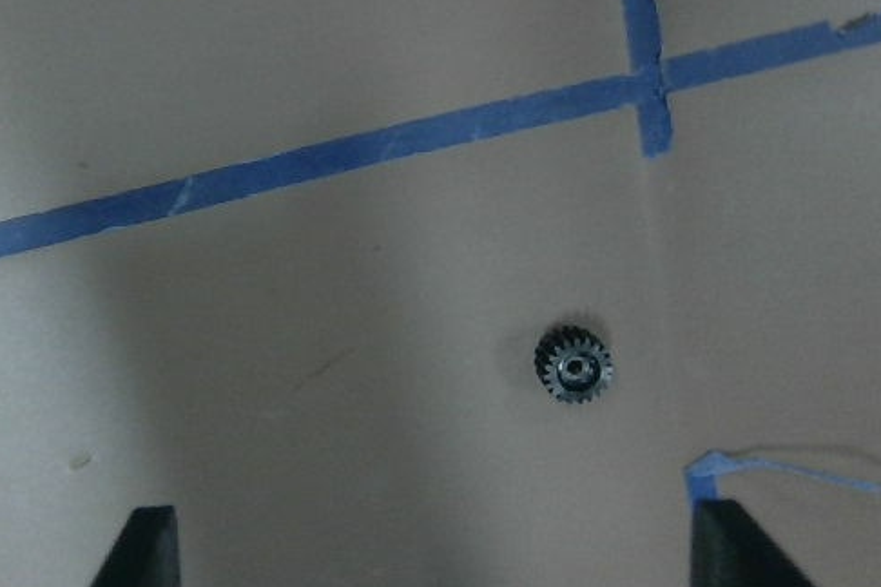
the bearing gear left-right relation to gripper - Right.
